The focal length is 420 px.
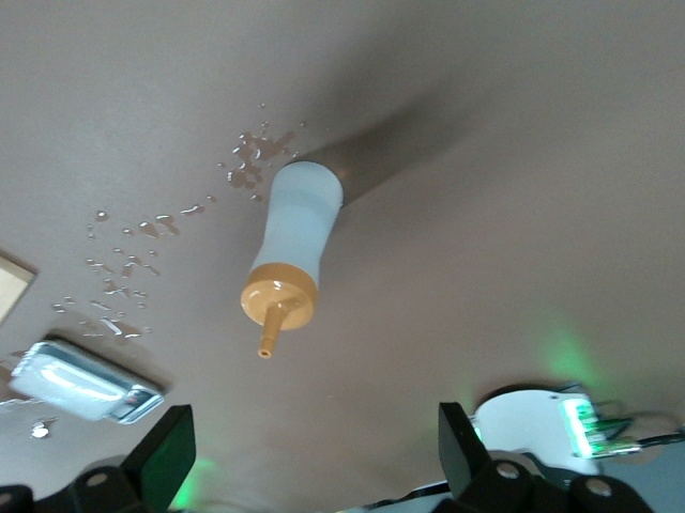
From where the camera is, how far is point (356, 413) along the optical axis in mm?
696

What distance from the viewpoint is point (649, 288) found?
46.6 centimetres

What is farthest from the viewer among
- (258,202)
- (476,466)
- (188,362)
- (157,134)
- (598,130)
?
(188,362)

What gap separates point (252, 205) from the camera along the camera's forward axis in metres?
0.435

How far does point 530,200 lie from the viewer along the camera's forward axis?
1.327 ft

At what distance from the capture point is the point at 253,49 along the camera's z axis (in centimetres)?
33.3

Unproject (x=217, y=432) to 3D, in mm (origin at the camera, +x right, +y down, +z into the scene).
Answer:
(-242, 332, 784)

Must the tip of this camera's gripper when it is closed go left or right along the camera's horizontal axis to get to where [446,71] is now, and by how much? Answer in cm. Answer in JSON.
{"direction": "right", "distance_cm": 9.3}

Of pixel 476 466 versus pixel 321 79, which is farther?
pixel 321 79

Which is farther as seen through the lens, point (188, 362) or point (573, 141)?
point (188, 362)

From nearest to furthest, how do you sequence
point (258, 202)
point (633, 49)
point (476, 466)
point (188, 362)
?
1. point (476, 466)
2. point (633, 49)
3. point (258, 202)
4. point (188, 362)

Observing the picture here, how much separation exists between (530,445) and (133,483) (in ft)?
1.863

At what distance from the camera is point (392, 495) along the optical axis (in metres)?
0.917

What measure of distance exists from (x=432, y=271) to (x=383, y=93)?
8.34 inches

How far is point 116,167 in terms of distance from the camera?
0.417 meters

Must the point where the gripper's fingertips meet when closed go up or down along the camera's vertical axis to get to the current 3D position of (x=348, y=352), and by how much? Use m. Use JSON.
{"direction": "down", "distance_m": 0.074}

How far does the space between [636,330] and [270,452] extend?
0.669 metres

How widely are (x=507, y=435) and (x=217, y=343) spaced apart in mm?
430

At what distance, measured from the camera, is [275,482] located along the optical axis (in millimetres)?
924

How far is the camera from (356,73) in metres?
0.340

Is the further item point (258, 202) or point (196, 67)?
point (258, 202)

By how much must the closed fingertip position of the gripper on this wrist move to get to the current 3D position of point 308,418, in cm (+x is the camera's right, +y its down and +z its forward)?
(-5.2, 22.0, 55.6)

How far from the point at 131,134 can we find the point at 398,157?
0.255 m

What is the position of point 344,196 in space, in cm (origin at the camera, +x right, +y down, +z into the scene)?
(-0.1, -6.3, 41.9)

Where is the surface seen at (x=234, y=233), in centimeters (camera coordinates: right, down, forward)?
(-12.3, -2.7, 46.2)

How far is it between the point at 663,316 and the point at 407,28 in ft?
1.484

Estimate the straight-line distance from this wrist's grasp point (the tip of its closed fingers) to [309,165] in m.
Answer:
0.271
